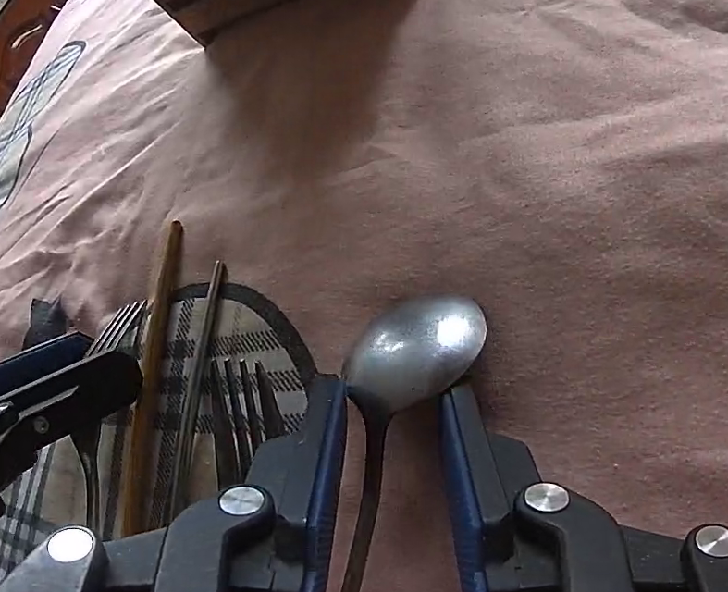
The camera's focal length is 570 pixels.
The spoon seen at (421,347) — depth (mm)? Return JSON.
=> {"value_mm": 125}
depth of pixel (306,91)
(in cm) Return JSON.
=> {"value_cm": 20.4}
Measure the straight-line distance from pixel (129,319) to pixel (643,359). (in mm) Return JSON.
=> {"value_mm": 176}
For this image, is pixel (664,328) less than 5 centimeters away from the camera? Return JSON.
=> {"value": false}
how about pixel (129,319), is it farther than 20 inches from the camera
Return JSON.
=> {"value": false}
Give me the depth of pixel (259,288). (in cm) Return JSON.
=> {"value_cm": 17.2}
